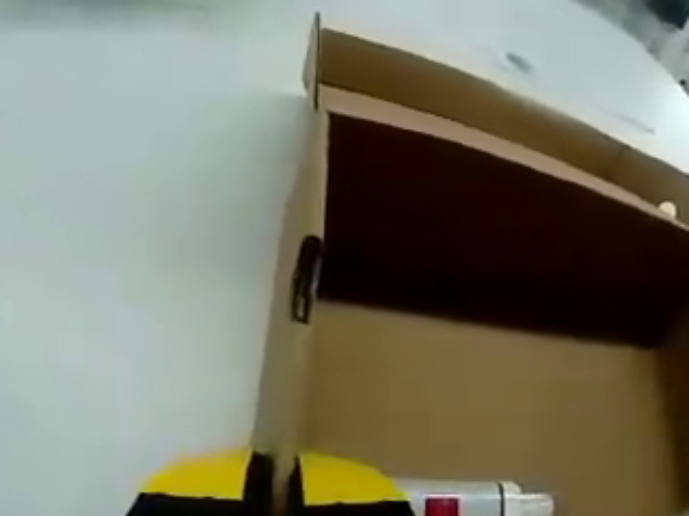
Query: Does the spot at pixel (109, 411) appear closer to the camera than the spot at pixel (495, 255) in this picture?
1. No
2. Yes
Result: 2
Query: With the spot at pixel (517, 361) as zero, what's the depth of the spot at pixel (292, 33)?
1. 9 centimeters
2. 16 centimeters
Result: 2
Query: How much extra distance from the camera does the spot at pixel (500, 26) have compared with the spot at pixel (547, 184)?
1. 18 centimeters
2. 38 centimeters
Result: 2
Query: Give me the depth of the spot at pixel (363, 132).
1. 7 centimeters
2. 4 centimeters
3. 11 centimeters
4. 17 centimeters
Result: 4
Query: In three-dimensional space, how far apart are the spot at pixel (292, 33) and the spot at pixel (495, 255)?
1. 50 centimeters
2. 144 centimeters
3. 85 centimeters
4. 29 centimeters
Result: 4
